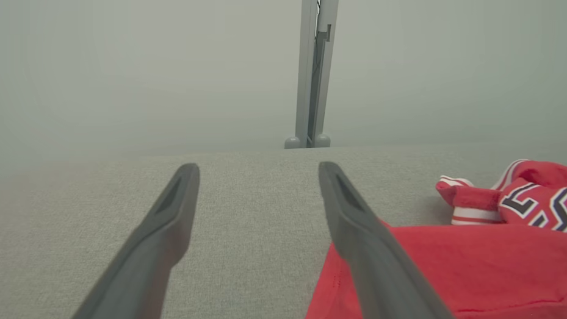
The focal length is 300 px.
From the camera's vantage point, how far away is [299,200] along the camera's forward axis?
347mm

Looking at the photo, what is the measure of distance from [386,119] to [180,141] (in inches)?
20.59

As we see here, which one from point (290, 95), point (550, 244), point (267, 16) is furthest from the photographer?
point (290, 95)

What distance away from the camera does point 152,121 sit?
70.9 centimetres

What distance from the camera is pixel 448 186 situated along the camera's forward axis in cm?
30.2

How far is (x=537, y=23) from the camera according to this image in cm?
65.9

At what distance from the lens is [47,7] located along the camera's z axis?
1.809 feet

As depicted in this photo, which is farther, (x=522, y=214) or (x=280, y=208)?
(x=280, y=208)

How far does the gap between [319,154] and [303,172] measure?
0.069 meters

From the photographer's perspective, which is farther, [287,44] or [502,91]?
[502,91]

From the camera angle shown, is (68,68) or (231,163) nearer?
(231,163)

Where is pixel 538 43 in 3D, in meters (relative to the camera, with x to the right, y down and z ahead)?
(0.575, -0.262, 0.683)

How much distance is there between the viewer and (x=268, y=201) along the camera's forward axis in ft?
1.127

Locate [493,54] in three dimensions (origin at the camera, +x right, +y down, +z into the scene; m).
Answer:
(0.477, -0.240, 0.692)

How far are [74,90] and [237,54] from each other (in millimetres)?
388

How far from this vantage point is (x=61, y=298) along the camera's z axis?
23.3 centimetres

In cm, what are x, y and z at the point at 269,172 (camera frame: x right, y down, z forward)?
(-1.9, 1.8, 40.1)

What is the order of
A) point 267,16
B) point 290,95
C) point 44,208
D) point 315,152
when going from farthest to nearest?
point 290,95
point 267,16
point 315,152
point 44,208

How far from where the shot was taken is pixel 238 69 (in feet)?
2.159

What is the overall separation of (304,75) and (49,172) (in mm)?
523

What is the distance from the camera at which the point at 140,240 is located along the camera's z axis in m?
0.072

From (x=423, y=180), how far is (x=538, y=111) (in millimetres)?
630

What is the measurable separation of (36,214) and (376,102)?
0.694 meters
